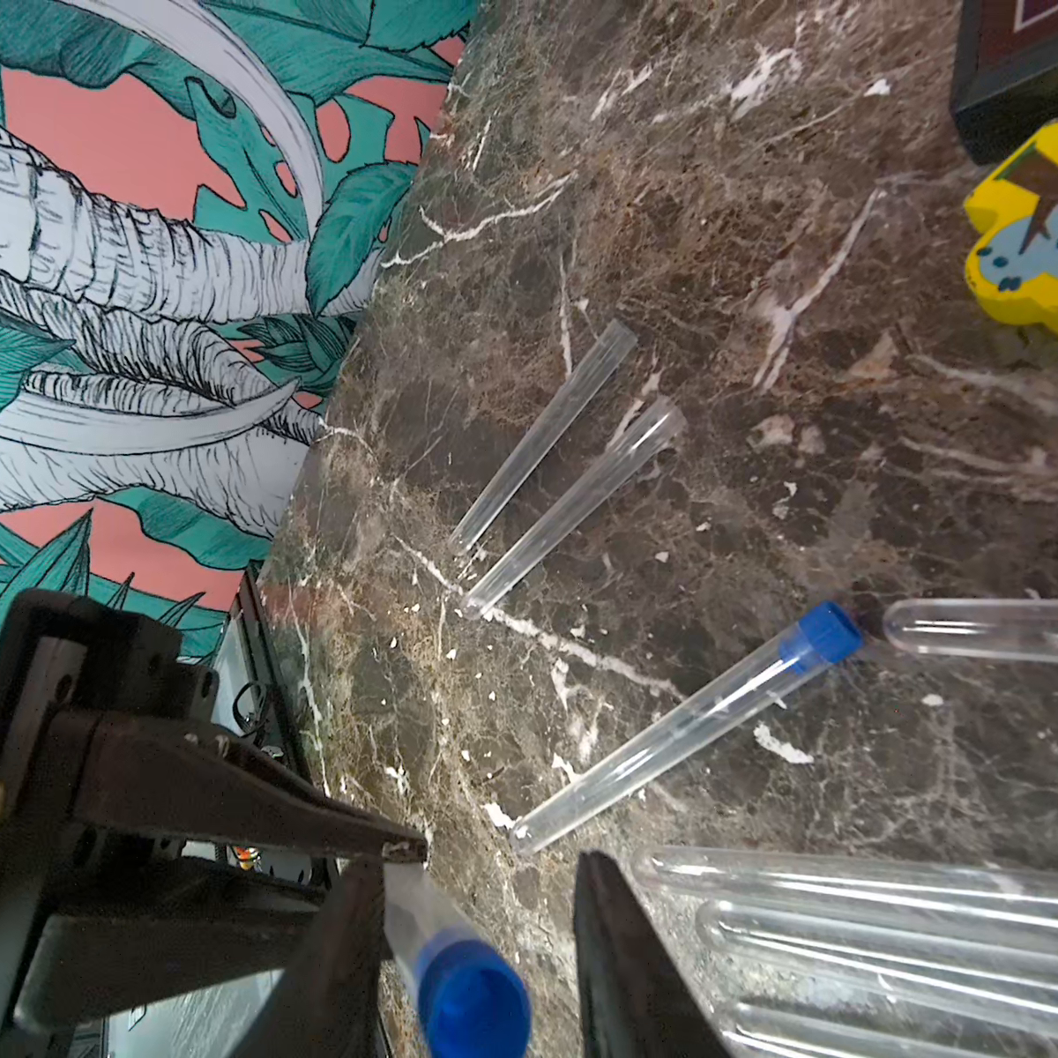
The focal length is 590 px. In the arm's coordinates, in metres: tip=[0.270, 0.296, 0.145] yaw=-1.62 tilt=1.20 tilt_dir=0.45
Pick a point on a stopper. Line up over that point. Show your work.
Stopper: at (470, 994)
Going straight down, the gripper lands at: (473, 882)
Gap right in the image ~ 0.002 m
Gap up in the image ~ -0.014 m
Image right, in the arm's axes = (cos(yaw), sin(yaw)) = (cos(-1.62), sin(-1.62)) = (-0.049, -0.999)
Image up, in the arm's axes = (-sin(yaw), cos(yaw)) = (0.999, -0.049)
Move = gap right * image right + gap up * image up = 0.002 * (-0.049, -0.999) + (-0.014) * (0.999, -0.049) = (-0.014, -0.001) m
Target = tip + move = (0.270, 0.296) + (-0.014, -0.001) = (0.256, 0.295) m
Distance to move = sqrt((-0.014)**2 + (-0.001)**2) = 0.014 m
Lined up before moving (within 0.02 m)? 0.014 < 0.02, so yes
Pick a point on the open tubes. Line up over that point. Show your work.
Open tubes: at (547, 429)
Going straight down, the gripper lands at: (473, 882)
Gap right in the image ~ -0.087 m, after correcting for the viewing angle (in raw pixels, the point is right of the landing spot)
Gap up in the image ~ 0.199 m
Image right, in the arm's axes = (cos(yaw), sin(yaw)) = (cos(-1.62), sin(-1.62)) = (-0.049, -0.999)
Image up, in the arm's axes = (-sin(yaw), cos(yaw)) = (0.999, -0.049)
Move = gap right * image right + gap up * image up = -0.087 * (-0.049, -0.999) + 0.199 * (0.999, -0.049) = (0.203, 0.077) m
Target = tip + move = (0.270, 0.296) + (0.203, 0.077) = (0.473, 0.373) m
Distance to move = sqrt(0.203**2 + 0.077**2) = 0.217 m
Lined up before moving (within 0.02 m)? 0.217 >= 0.02, so no
